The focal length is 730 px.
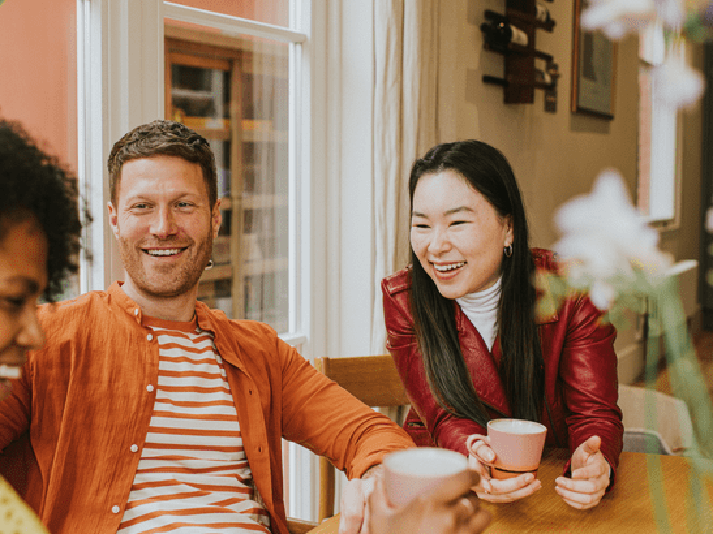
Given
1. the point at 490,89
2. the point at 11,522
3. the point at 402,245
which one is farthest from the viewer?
the point at 490,89

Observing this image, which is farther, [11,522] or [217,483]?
[217,483]

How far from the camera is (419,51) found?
7.44 ft

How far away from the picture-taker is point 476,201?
1565 millimetres

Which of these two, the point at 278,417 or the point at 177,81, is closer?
the point at 278,417

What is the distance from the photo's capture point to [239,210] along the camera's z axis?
2188 mm

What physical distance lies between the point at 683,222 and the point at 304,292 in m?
5.00

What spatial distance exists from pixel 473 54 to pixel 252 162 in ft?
3.68

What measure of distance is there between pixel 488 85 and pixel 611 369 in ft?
5.66

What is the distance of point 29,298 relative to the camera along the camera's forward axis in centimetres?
69

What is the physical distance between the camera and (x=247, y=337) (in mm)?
1474

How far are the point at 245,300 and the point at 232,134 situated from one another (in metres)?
0.50

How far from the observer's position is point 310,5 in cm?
232

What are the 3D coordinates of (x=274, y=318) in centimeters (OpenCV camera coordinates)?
(-26, 16, 232)

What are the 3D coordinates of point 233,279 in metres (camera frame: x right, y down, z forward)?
(-0.37, 0.04, 2.18)

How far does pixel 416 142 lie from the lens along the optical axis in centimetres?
228

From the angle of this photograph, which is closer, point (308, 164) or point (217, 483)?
point (217, 483)

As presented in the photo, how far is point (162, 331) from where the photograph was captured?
136 centimetres

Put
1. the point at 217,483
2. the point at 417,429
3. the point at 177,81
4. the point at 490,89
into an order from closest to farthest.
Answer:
1. the point at 217,483
2. the point at 417,429
3. the point at 177,81
4. the point at 490,89

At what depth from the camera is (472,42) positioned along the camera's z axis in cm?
283

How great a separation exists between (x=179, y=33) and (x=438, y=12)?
2.93 ft

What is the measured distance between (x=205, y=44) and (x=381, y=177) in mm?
648

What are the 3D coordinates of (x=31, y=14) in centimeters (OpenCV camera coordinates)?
(-70, -54, 154)
